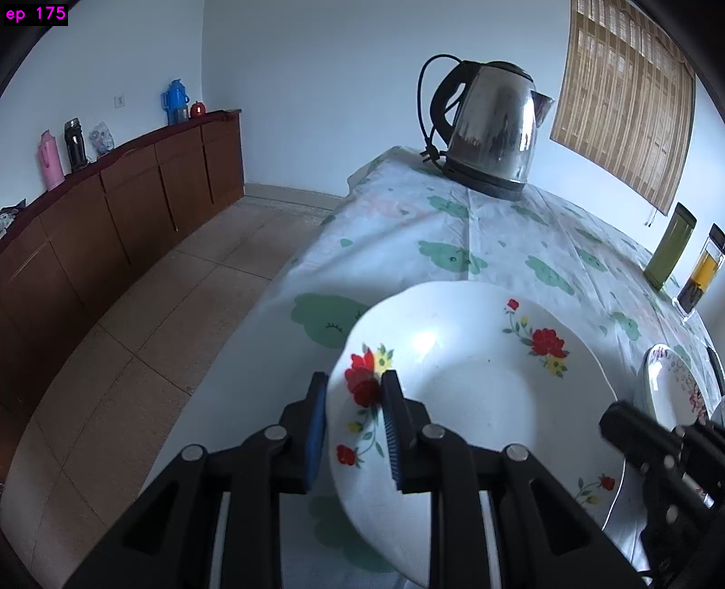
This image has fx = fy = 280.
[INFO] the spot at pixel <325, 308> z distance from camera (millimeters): 182
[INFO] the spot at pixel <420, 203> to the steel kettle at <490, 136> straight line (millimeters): 206
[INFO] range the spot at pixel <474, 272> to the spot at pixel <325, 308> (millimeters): 138
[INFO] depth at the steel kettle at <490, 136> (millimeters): 347
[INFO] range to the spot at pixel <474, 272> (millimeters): 228
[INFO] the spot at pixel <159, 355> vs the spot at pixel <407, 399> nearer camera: spot at pixel <407, 399>
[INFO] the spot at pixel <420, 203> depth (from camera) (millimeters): 321
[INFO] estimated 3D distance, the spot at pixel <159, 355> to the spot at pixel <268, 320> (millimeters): 1184
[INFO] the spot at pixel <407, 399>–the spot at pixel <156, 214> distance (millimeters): 1821
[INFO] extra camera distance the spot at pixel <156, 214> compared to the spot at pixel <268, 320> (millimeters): 1127
